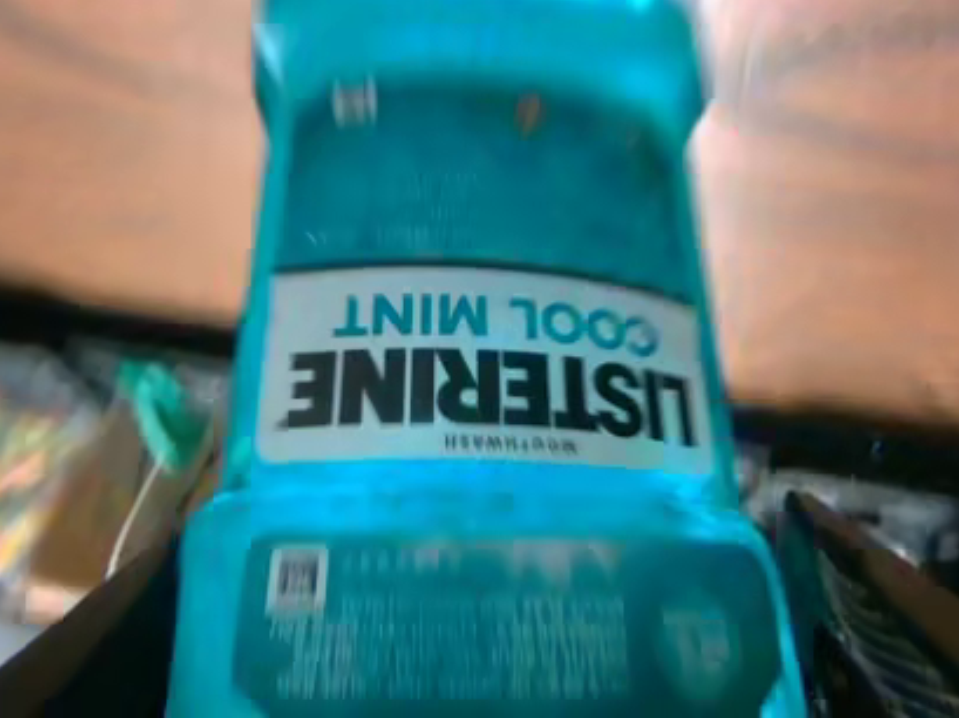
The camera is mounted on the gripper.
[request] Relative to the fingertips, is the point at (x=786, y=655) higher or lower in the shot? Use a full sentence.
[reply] In the shot, the point at (x=786, y=655) appears lower than the fingertips.
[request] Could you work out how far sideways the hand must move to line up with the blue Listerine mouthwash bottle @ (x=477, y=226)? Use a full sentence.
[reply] To be in line with the blue Listerine mouthwash bottle @ (x=477, y=226), the fingertips should slide 0.1 cm right.
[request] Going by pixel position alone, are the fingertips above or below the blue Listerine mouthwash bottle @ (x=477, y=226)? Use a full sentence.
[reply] In the photo, the fingertips are below the blue Listerine mouthwash bottle @ (x=477, y=226).
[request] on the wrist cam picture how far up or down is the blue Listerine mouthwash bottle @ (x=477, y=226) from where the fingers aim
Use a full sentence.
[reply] Relative to where the jaws point in the wrist view, the blue Listerine mouthwash bottle @ (x=477, y=226) is 4.6 cm up.
